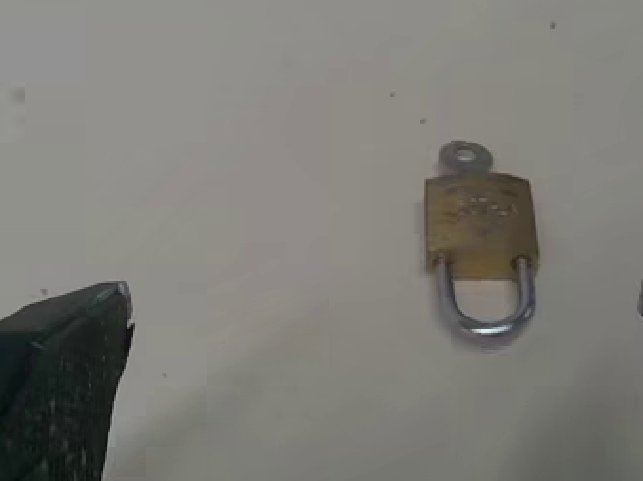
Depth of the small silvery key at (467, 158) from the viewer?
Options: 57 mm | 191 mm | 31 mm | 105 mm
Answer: 191 mm
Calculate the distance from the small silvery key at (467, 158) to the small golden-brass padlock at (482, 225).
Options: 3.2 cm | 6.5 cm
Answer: 3.2 cm
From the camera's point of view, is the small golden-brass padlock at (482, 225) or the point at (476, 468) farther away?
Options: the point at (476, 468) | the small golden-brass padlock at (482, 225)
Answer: the small golden-brass padlock at (482, 225)
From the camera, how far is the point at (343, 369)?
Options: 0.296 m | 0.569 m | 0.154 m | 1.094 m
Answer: 0.154 m
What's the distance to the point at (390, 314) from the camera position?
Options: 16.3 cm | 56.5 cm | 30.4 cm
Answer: 16.3 cm
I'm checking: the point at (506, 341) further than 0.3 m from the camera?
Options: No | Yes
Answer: No
